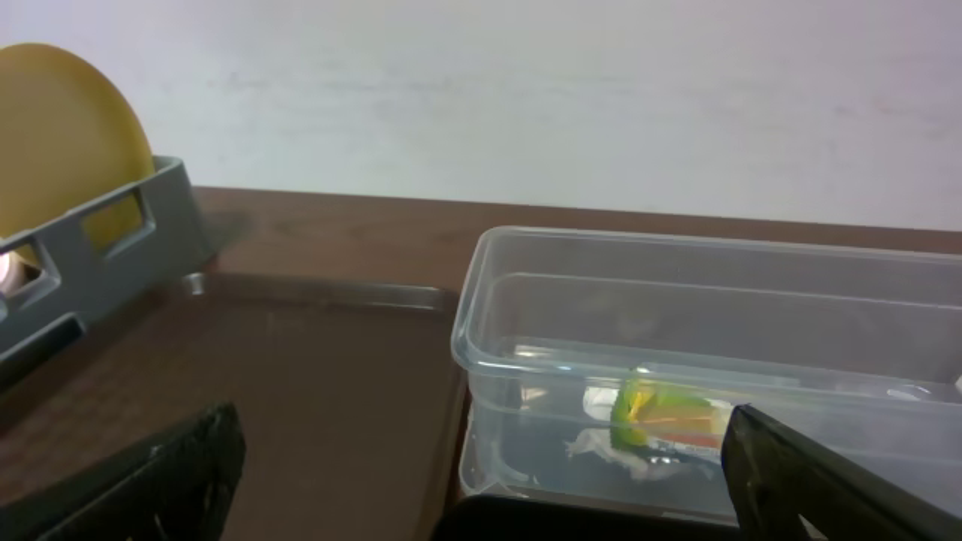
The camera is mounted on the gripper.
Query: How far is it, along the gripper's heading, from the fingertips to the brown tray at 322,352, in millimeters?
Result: The brown tray at 322,352 is 240mm ahead.
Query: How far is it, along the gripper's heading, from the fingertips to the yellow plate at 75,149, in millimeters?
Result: The yellow plate at 75,149 is 307mm ahead.
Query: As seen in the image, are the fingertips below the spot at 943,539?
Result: No.
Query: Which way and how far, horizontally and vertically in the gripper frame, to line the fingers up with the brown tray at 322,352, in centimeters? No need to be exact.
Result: Move 12cm left and 14cm down.
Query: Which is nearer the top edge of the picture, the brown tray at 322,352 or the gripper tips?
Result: The brown tray at 322,352 is closer to the top edge than the gripper tips.
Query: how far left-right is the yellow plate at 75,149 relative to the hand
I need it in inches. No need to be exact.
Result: Roughly 12in left.
